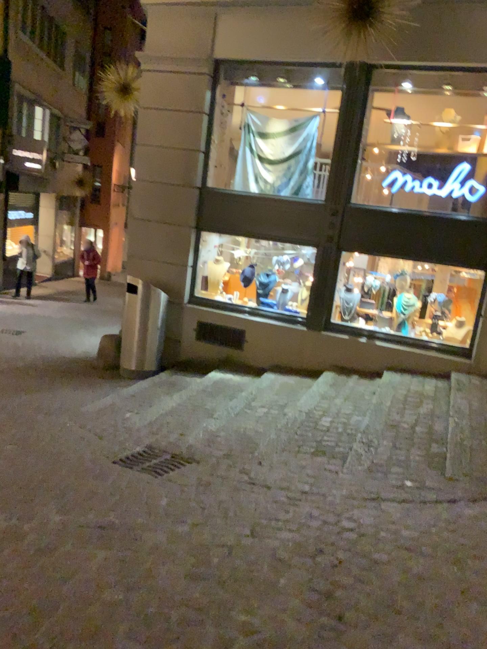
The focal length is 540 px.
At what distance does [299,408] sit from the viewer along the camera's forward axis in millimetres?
4684

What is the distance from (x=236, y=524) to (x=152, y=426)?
1739 millimetres

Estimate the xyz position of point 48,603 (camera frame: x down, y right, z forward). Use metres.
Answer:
(1.07, -0.73, 2.02)

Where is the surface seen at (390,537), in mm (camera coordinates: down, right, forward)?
(1079, 725, 2645)

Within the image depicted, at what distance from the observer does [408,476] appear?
133 inches

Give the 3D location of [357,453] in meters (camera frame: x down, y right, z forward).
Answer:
(0.94, 0.80, 3.73)

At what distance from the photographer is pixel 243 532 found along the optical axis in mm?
2652

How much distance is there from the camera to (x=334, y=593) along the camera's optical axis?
217cm

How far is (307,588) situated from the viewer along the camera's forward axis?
2.20m

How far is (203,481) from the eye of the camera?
10.8 ft

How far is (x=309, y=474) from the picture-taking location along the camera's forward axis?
344 centimetres

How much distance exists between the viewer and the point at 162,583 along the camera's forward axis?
2180 mm

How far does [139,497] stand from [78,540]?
559 millimetres

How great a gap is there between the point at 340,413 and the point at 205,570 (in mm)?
2443

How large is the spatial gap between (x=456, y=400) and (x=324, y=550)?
2.67 metres

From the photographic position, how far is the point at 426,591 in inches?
86.7

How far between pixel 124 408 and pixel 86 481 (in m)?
1.57
